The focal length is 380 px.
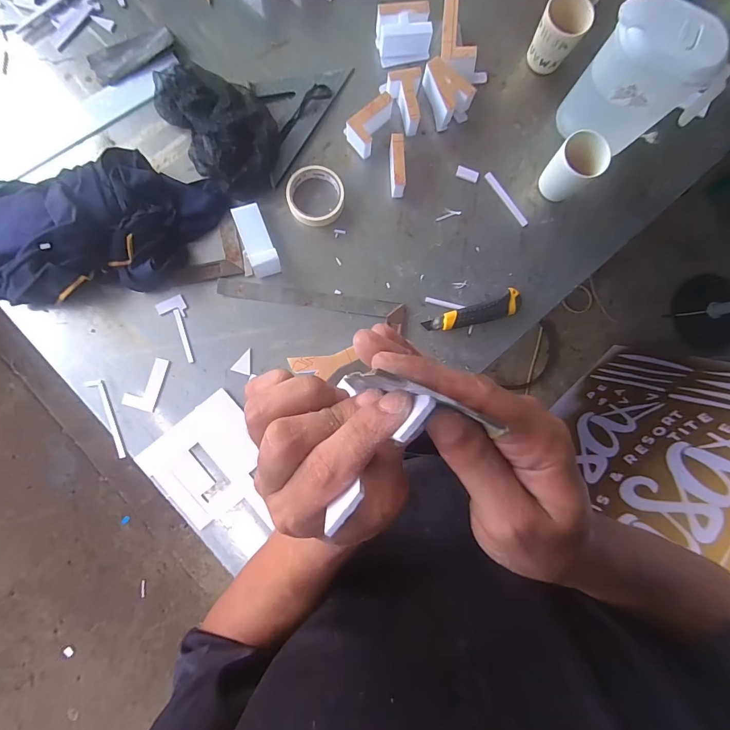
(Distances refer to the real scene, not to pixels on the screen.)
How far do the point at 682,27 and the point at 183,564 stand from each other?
1.768m

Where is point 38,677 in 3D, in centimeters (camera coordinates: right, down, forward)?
(-113.6, 108.9, 136.0)

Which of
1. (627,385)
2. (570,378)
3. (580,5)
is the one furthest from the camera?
(570,378)

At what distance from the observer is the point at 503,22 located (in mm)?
671

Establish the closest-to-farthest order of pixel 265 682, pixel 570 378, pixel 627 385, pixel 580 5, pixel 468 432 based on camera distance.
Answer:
pixel 468 432 < pixel 265 682 < pixel 580 5 < pixel 627 385 < pixel 570 378

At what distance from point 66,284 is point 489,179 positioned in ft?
2.255

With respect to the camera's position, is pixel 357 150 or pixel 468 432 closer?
pixel 468 432

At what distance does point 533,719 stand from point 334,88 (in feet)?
2.612

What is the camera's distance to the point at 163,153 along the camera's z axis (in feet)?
2.061

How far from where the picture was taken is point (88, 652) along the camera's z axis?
136.0cm

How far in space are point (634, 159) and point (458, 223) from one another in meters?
0.355

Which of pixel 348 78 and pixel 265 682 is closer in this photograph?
pixel 265 682

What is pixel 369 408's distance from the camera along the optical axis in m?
0.158

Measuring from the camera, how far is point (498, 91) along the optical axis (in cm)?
67.2

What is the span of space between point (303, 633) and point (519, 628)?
0.134 metres

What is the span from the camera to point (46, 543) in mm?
1335

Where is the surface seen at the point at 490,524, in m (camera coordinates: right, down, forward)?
(0.055, 0.069, 0.166)

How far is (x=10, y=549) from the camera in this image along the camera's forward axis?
4.333 ft

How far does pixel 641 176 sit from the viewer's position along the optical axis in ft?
2.255

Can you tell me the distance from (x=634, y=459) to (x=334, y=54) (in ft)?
3.929

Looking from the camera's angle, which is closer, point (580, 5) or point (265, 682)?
point (265, 682)

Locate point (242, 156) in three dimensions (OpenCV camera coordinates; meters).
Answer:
(-0.186, -0.319, 0.584)

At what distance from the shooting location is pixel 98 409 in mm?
601
